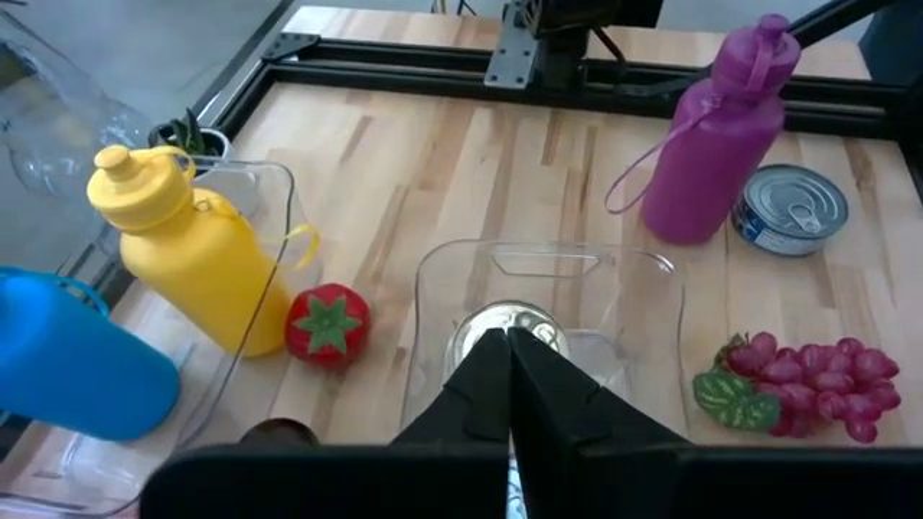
### What's the actual width across the red tomato?
6.0cm

### Teleop here, how wide is the yellow bottle so I can set the jaws?
6.8cm

